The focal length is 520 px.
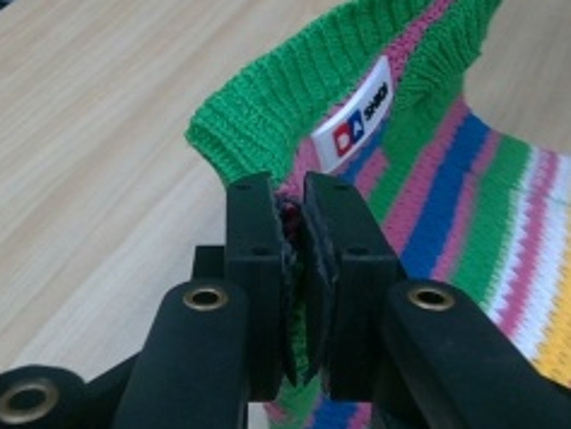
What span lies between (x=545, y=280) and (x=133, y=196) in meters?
0.170

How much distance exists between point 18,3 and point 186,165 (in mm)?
192

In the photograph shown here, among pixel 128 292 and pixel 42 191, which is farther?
pixel 42 191

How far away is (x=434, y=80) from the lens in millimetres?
177

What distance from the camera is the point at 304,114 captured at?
12.0cm

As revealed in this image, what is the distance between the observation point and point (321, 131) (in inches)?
4.96

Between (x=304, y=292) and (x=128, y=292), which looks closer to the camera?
(x=304, y=292)

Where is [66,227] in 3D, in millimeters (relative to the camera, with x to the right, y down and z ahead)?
(-97, 6, 225)

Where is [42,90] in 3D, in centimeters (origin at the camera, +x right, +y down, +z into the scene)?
(-13.3, -6.8, 27.9)

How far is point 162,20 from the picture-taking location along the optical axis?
0.308 metres

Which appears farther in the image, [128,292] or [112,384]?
[128,292]

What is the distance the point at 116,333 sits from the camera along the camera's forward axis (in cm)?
19.5

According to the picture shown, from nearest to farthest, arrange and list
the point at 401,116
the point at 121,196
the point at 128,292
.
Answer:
1. the point at 401,116
2. the point at 128,292
3. the point at 121,196

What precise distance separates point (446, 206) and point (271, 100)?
4.72 inches

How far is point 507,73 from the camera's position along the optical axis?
10.52 inches

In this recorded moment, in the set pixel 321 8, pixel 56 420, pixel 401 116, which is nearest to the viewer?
pixel 56 420

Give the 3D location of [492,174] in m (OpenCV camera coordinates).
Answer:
(0.084, -0.016, 0.220)

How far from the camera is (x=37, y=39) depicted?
0.306 metres

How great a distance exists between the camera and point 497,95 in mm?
259

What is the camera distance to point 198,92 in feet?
0.889

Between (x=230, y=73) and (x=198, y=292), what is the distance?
22.2 centimetres

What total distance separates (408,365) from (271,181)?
48mm

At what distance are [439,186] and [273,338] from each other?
148 millimetres
